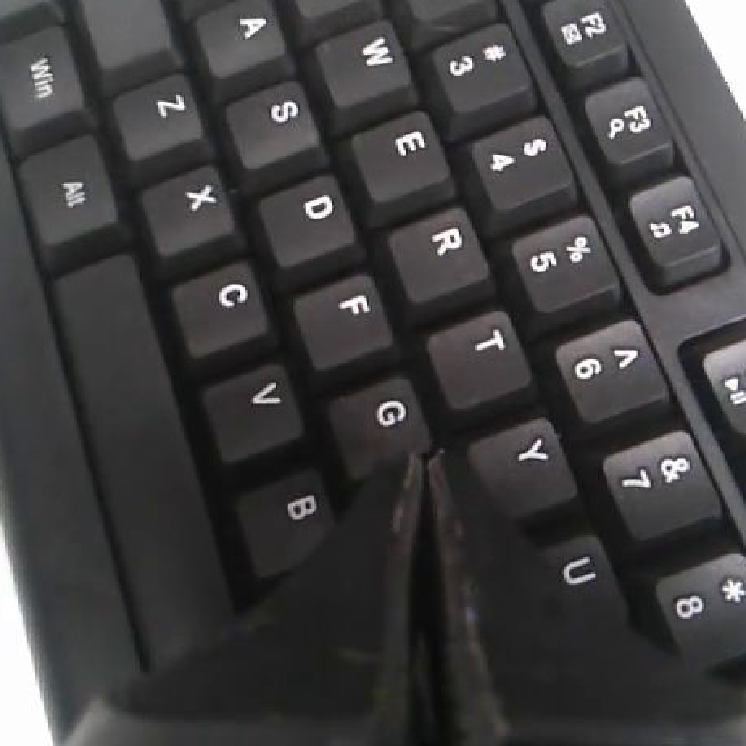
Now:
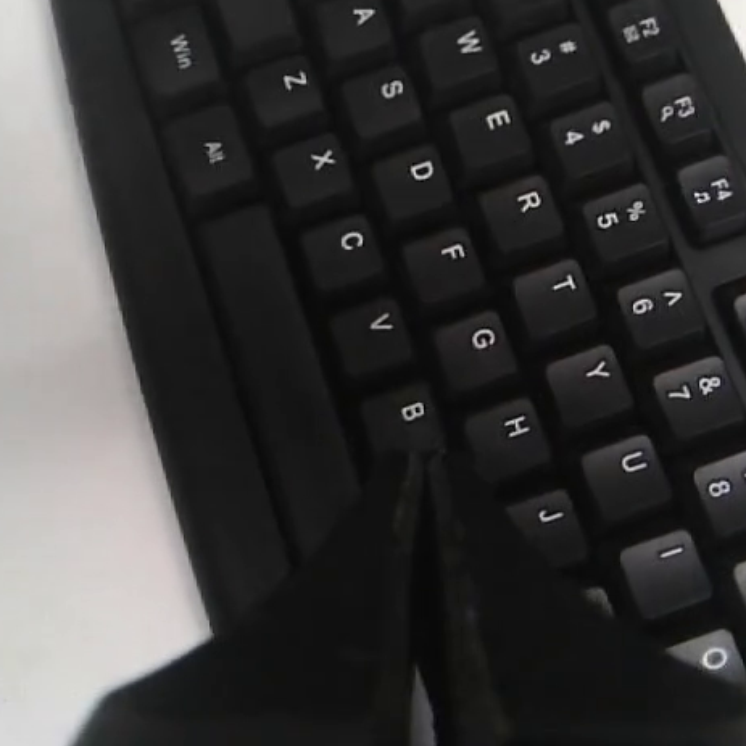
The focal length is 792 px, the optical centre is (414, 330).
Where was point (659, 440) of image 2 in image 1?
[612, 542]
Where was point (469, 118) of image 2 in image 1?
[376, 142]
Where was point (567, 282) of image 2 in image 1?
[494, 340]
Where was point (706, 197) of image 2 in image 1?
[666, 229]
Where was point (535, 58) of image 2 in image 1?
[455, 68]
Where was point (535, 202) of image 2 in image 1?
[455, 241]
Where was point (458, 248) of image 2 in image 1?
[361, 301]
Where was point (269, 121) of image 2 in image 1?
[140, 154]
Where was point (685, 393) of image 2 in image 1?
[644, 481]
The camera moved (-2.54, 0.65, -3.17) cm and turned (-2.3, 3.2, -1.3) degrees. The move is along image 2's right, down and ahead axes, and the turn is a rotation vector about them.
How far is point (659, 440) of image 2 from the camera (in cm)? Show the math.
Match in image 1: (612, 542)
Lens distortion: small
With the camera's turn undone = (612, 542) rotated by (2.3, -3.2, 1.3) degrees = (560, 510)
Disparity in x = 560 - 659 = -99 px
Pixels from centre = 560 - 414 = 146 px
Depth = (focal length · move right - pixels from centre · move ahead) / disparity = (792 · (-2.54) - 146 · (-3.17)) / (-99) = (-2011.68 - (-462.82)) / (-99) = -1548.86 / (-99) = 15.6 cm
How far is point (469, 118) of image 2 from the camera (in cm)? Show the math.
Match in image 1: (376, 142)
Lens distortion: small
With the camera's turn undone = (376, 142) rotated by (2.3, -3.2, 1.3) degrees = (336, 106)
Disparity in x = 336 - 469 = -133 px
Pixels from centre = 336 - 414 = -78 px
Depth = (focal length · move right - pixels from centre · move ahead) / disparity = (792 · (-2.54) - (-78) · (-3.17)) / (-133) = (-2011.68 - 247.26) / (-133) = -2258.94 / (-133) = 17.0 cm
